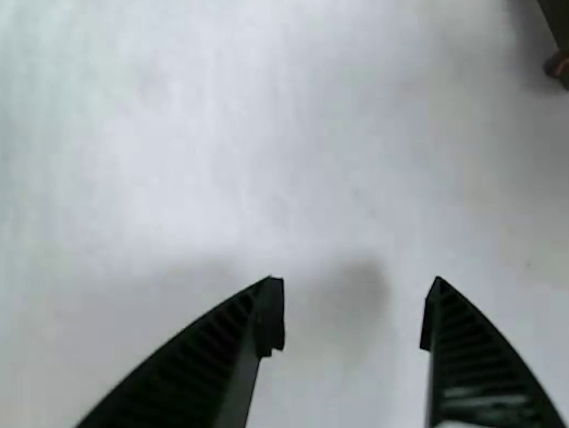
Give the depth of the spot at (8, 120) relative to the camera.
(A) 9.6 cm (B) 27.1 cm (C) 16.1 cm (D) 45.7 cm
C
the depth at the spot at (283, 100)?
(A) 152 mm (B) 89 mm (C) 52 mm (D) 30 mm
A
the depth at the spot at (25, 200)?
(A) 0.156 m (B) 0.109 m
A
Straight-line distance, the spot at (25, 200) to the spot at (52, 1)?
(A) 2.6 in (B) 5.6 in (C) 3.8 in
A
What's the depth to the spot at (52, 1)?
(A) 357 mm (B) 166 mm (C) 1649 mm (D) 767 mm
B
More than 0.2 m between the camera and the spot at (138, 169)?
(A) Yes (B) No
B
